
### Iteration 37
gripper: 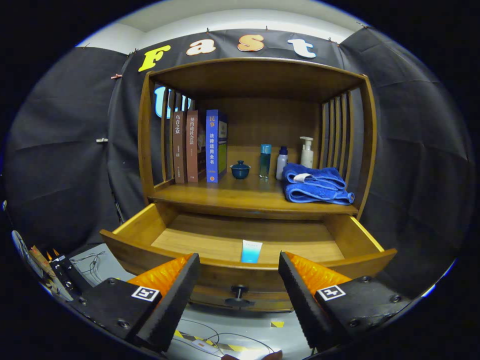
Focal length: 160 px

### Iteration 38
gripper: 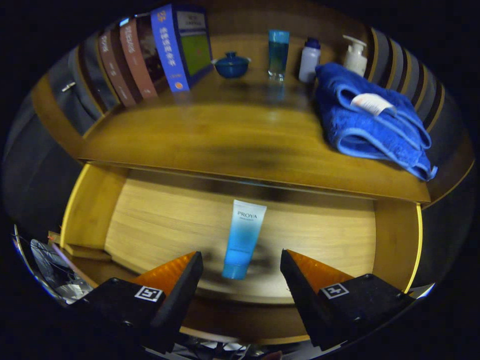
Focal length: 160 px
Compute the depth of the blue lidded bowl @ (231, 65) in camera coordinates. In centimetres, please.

24.8 cm

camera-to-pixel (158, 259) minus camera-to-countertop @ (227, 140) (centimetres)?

2.8 cm

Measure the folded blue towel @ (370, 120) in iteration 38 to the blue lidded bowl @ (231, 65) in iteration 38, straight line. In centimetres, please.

27.1 cm

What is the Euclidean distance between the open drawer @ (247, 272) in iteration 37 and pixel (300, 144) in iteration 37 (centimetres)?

61.7 cm

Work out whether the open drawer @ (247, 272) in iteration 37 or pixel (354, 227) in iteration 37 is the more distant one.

pixel (354, 227) in iteration 37

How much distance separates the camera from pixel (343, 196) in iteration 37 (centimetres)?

36.9 cm

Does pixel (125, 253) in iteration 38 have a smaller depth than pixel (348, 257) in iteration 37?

yes

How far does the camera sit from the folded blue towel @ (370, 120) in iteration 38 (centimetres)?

13.1 cm

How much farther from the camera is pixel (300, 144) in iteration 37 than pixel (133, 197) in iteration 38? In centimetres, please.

38.5 cm

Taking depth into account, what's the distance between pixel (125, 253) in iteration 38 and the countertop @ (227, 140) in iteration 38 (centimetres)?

26.8 cm

